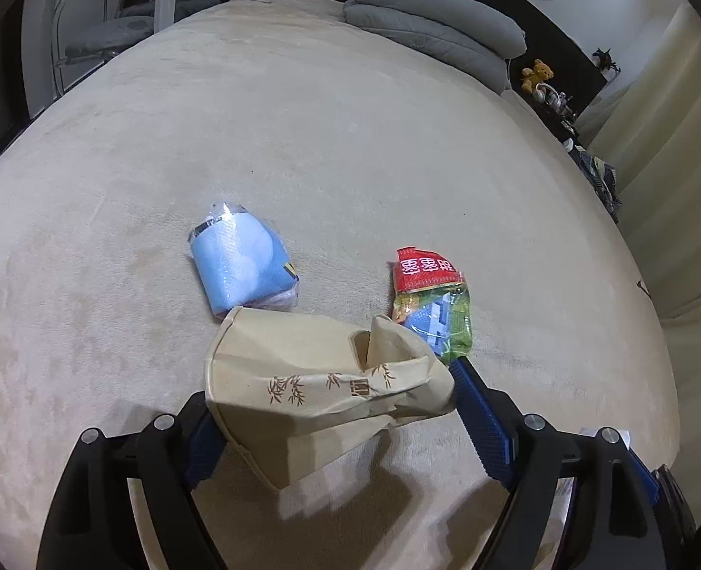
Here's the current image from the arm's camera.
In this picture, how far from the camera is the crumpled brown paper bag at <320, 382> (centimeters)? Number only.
9.1
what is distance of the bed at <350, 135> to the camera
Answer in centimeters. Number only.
26.2
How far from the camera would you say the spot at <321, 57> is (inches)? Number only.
14.9
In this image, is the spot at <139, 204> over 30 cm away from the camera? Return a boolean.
False
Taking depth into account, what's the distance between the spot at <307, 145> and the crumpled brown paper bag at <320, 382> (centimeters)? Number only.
20.7
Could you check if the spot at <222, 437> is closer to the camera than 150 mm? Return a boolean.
True
